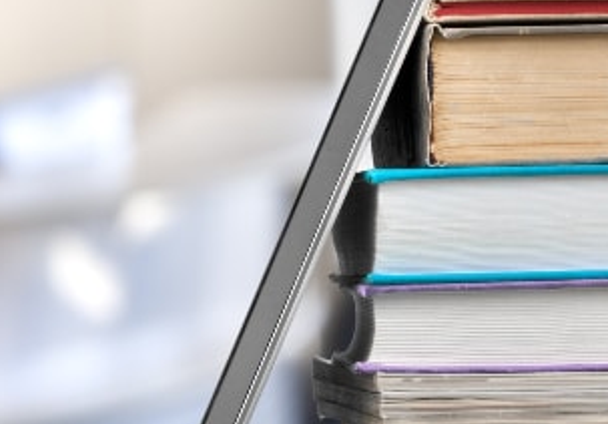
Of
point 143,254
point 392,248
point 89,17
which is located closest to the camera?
point 392,248

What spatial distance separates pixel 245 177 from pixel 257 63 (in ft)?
8.57

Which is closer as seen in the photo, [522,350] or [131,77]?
[522,350]

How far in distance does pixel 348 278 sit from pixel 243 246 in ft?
10.2

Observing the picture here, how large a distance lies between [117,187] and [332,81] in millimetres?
2557

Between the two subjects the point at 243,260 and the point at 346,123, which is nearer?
the point at 346,123

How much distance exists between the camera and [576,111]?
745mm

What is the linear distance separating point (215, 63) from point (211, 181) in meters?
2.85

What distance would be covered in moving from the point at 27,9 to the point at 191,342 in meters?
2.76

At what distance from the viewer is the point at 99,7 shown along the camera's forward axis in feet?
20.5

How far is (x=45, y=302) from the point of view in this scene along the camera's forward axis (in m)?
3.32

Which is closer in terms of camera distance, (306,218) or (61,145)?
(306,218)

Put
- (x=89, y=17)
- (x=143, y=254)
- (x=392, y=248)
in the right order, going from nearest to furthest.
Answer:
(x=392, y=248)
(x=143, y=254)
(x=89, y=17)

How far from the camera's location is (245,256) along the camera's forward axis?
152 inches

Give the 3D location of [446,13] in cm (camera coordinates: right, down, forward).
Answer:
(6, -8, 73)

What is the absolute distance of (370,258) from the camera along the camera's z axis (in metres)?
0.73

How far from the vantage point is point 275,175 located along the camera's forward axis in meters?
3.86

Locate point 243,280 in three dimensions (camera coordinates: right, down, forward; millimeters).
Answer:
(-129, 146, 3886)

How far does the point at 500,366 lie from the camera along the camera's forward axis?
2.39 feet

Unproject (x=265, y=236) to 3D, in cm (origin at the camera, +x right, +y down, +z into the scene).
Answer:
(-8, 5, 393)

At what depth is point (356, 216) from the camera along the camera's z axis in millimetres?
755

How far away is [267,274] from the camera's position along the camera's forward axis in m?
0.73
